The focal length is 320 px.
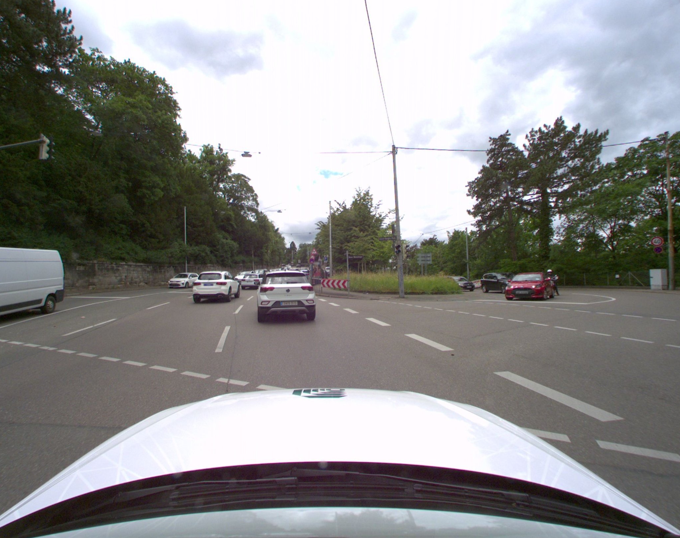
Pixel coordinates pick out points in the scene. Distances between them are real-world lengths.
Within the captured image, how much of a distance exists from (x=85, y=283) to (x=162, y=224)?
1054 centimetres

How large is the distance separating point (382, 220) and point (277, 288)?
3237 cm

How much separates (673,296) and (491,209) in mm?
21567

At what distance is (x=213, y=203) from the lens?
153ft

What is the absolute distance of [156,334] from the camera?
767 centimetres

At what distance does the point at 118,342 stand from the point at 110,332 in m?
1.58

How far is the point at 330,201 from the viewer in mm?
35809

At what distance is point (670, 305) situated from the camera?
1322cm

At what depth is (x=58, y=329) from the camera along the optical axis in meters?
8.38

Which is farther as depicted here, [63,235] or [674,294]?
[63,235]

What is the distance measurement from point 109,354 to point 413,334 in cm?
630

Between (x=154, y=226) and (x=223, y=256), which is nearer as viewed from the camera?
(x=154, y=226)

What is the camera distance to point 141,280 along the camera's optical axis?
28.3 metres

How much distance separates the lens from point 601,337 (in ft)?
23.6

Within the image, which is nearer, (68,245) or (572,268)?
(68,245)

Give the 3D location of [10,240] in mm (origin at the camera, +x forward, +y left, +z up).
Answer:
(16860, 18917, 1629)

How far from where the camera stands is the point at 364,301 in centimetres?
1687

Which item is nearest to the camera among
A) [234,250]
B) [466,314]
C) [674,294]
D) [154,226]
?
[466,314]

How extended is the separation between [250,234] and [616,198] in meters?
49.1

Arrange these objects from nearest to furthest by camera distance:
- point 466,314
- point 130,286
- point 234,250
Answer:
point 466,314 < point 130,286 < point 234,250

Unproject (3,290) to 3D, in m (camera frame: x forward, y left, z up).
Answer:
(9.11, 10.44, -0.67)

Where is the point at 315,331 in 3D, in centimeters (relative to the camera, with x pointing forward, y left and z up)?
(786, 64, -152)

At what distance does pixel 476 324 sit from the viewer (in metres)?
8.86
